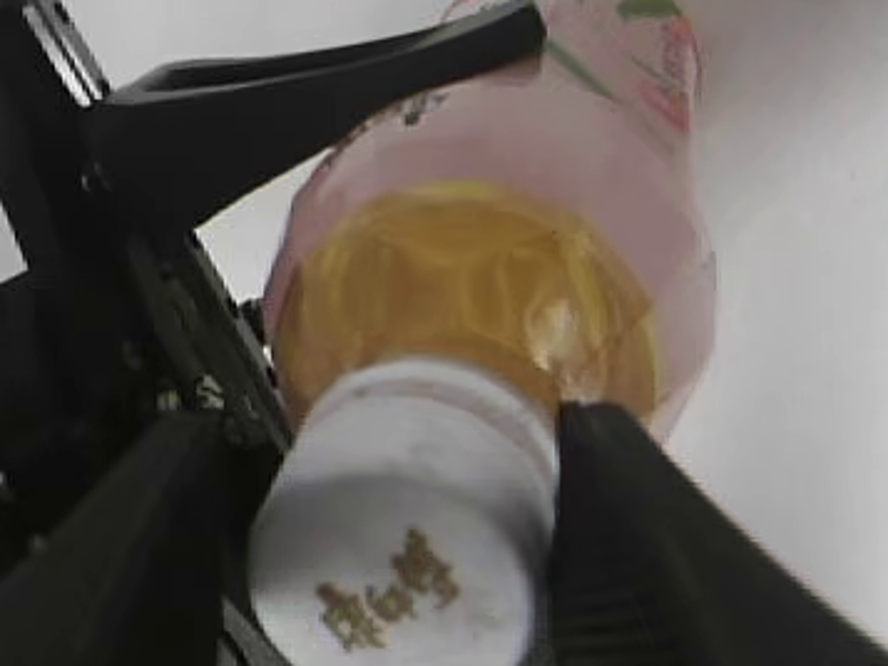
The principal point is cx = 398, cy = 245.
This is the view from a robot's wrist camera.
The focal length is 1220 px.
> What would the camera-frame (x right, y up, z forward) coordinates of the bottle be, in mm, if you shifted the origin to the gripper's fingertips?
(13, 24, 22)
